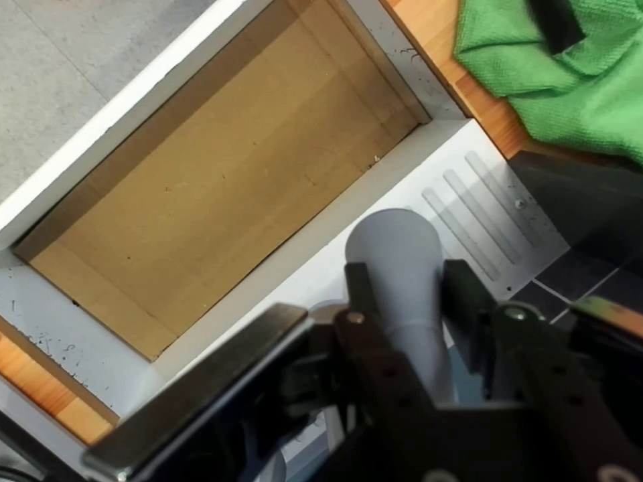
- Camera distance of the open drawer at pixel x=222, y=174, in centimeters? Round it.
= 39
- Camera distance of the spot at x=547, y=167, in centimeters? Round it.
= 28
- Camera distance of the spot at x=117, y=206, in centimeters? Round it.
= 39
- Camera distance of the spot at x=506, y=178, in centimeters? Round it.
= 32
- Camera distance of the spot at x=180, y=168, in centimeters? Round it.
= 39
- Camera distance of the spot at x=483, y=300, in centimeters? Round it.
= 14
